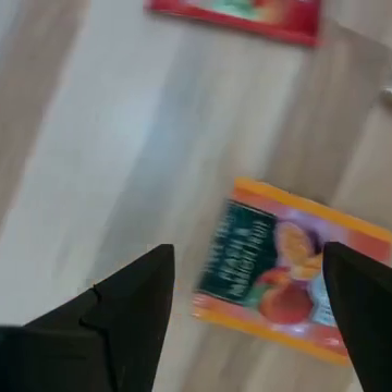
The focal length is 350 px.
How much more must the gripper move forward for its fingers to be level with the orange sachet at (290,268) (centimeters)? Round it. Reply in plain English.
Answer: The remaining forward travel before the fingers are even with the orange sachet at (290,268) is 4 cm.
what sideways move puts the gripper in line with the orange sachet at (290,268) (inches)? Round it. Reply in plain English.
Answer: The lateral shift required before the jaws line up with the orange sachet at (290,268) is 1 in right.
